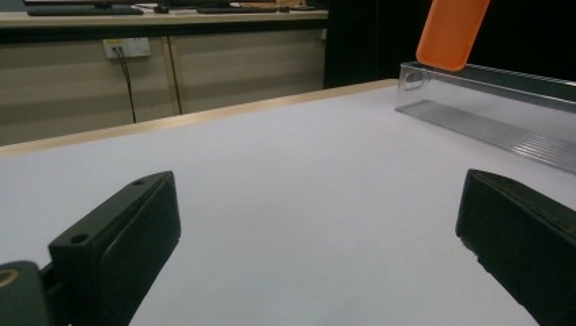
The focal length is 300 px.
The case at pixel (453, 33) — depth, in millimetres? approx. 407 millimetres
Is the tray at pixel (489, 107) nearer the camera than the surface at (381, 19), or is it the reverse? the tray at pixel (489, 107)
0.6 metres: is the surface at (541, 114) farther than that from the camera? no
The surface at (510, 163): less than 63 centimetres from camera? yes
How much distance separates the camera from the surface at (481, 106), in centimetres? approx. 37.7 centimetres
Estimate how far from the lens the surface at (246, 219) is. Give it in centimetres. approx. 24.7 centimetres
